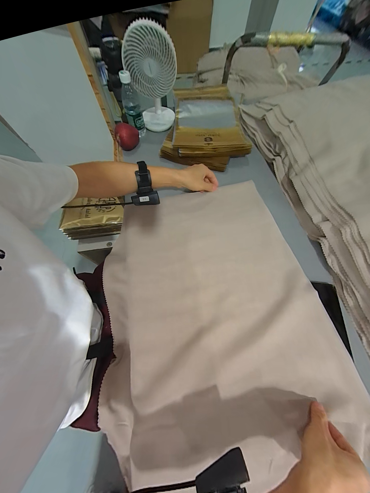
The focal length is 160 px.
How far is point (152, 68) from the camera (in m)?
0.473
